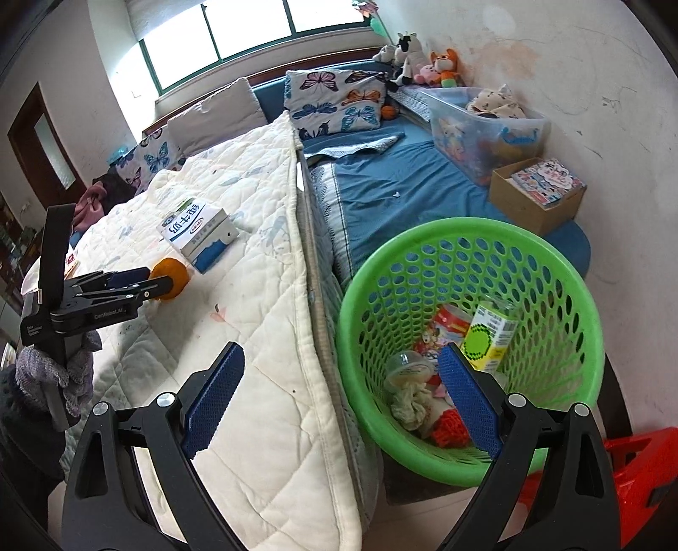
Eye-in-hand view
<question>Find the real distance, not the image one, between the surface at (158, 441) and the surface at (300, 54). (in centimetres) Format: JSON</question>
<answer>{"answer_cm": 240.7}</answer>
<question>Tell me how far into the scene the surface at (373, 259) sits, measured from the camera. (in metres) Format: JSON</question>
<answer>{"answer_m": 0.263}</answer>
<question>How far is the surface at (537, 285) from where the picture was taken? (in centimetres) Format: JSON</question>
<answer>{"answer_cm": 25.1}</answer>
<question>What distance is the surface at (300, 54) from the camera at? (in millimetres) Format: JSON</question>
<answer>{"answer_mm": 1568}</answer>
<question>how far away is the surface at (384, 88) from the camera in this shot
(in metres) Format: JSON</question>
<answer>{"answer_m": 1.228}</answer>
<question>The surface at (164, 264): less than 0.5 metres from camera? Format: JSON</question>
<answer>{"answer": true}</answer>
